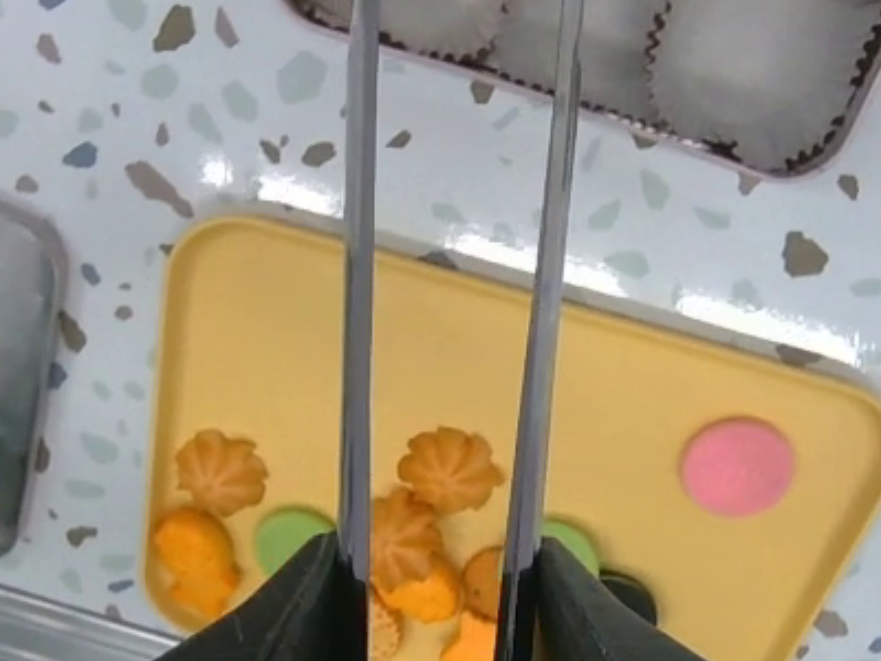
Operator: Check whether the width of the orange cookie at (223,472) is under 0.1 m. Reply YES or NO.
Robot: YES.
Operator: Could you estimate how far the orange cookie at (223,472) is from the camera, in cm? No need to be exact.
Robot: 39
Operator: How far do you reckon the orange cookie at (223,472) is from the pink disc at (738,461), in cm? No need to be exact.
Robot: 22
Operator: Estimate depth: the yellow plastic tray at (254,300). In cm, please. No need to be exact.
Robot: 36
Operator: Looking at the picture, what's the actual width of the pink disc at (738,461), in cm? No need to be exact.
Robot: 5
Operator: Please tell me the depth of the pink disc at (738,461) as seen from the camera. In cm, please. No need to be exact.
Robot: 36
